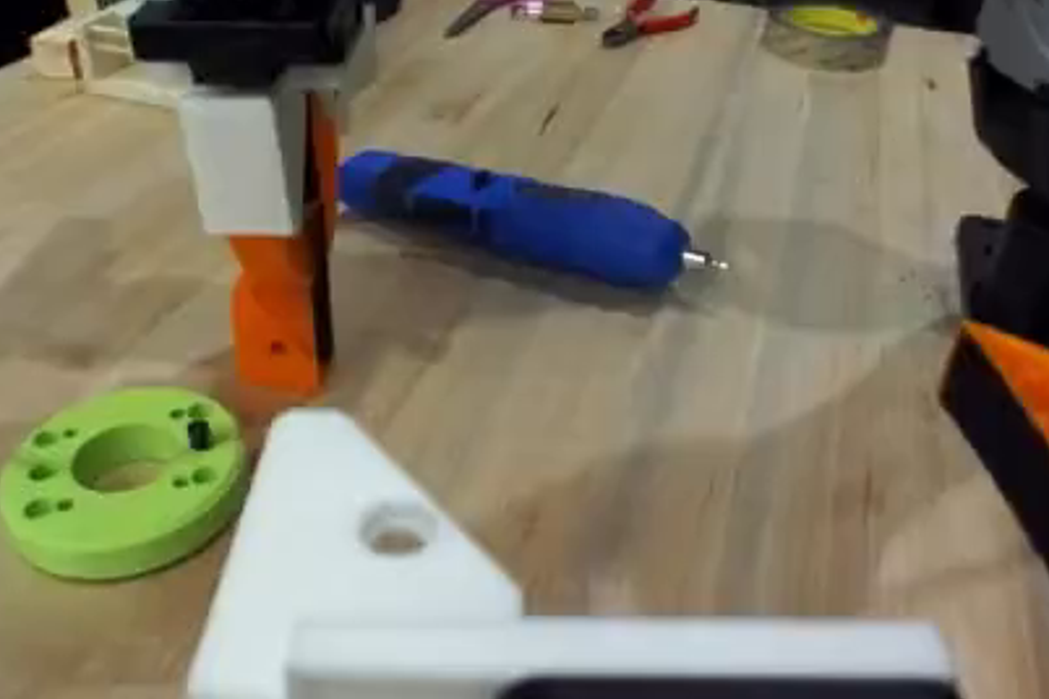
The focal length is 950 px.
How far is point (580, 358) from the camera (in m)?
0.457
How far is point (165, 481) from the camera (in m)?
0.352
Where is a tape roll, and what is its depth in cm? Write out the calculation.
Pixel: (831, 37)
Edges: (763, 39), (888, 39)
Span in pixels = 888 - 763 = 125 px
Physical span ≈ 10.3 cm
Depth = focal length * physical span / span in pixels = 950 * 10.3 / 125 = 78.3 cm
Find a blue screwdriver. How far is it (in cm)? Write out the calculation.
Pixel: (588, 233)
Edges: (523, 258), (542, 183)
Span in pixels = sqrt((542 - 523)^2 + (258 - 183)^2) = 77 px
Physical span ≈ 4.2 cm
Depth = focal length * physical span / span in pixels = 950 * 4.2 / 77 = 51.8 cm
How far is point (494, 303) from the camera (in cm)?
49.3
